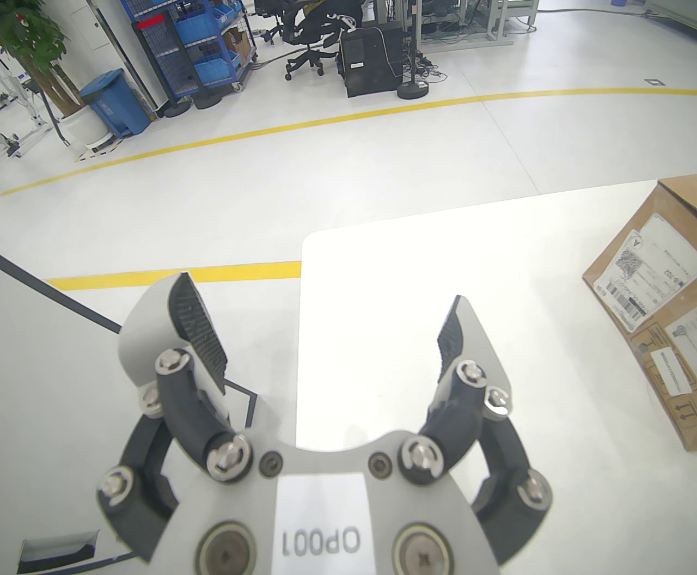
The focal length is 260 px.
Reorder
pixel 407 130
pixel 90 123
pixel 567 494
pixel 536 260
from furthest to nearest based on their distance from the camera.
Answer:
pixel 90 123, pixel 407 130, pixel 536 260, pixel 567 494

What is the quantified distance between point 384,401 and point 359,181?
144.7 centimetres

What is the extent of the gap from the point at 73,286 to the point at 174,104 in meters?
2.23

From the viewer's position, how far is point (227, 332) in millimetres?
1136

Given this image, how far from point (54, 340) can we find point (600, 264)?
747mm

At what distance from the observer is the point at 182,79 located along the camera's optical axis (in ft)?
8.35

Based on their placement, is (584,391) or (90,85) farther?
(90,85)

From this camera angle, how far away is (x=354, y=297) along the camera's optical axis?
0.42m

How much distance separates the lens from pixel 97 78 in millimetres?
2200

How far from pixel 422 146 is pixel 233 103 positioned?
206.9 cm

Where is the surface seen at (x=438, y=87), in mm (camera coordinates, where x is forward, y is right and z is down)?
(2072, 889, -1615)

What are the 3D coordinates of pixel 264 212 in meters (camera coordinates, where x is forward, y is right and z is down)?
(1.538, -0.395, -0.420)

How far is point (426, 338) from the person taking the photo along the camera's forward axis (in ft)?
1.19

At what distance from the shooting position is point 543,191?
125.6 centimetres

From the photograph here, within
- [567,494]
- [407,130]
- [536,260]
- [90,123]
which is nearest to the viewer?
[567,494]

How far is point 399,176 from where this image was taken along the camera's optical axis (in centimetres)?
151.3

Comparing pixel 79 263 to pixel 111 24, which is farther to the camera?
pixel 111 24

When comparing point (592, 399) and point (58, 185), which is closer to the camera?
point (592, 399)

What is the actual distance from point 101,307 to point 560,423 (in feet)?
5.89

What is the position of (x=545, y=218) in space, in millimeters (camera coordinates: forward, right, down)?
(430, 369, -110)

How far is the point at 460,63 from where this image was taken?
226.9 cm

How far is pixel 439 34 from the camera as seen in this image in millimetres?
2756

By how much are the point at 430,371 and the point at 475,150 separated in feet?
5.48
